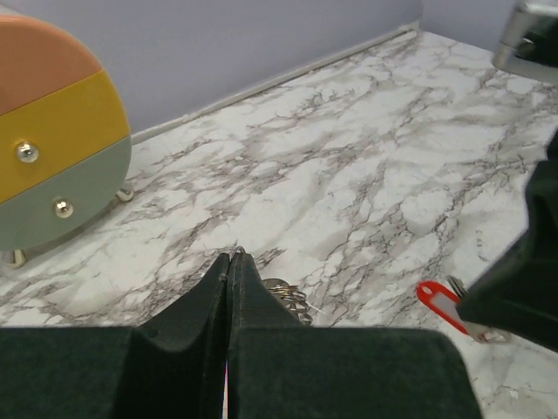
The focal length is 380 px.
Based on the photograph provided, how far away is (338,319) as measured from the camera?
0.355 metres

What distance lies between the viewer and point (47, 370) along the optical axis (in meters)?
0.029

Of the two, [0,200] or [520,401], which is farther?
[0,200]

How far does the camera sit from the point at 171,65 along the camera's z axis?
1.964 ft

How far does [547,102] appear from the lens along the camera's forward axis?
578mm

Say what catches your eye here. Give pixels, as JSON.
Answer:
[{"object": "tag", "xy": [441, 302]}]

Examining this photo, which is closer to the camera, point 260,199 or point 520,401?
point 520,401

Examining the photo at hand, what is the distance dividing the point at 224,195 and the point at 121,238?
140 millimetres

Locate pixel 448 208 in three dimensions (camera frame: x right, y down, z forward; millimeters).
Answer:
(192, -1, 444)

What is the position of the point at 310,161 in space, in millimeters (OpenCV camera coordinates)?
(43, -67, 527)

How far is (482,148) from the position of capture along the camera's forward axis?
515mm

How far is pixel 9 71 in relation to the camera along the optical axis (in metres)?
0.326

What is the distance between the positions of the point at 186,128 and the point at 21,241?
0.306m

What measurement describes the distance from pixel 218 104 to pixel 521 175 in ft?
1.518

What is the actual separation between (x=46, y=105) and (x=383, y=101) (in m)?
0.481

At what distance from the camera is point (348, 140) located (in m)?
0.552

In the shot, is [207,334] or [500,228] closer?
[207,334]

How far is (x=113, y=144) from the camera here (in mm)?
429
